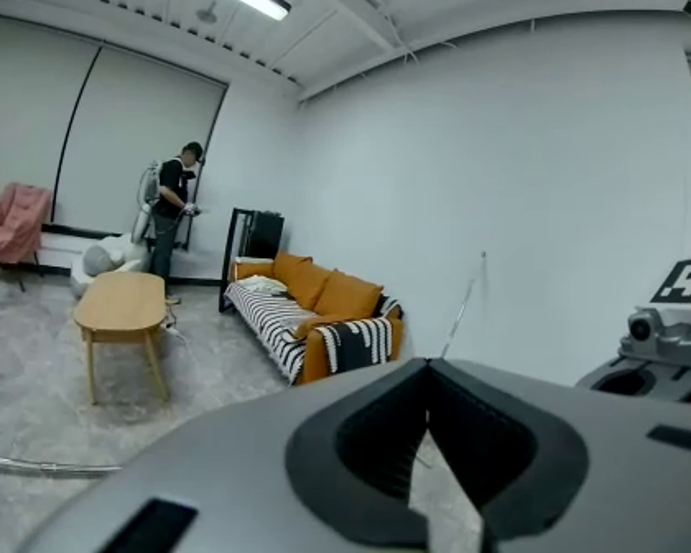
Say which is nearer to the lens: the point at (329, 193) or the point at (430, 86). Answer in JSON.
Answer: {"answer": "point at (430, 86)"}
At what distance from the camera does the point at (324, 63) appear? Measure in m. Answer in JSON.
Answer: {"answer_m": 2.38}
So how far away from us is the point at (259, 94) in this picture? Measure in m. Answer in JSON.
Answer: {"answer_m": 2.90}
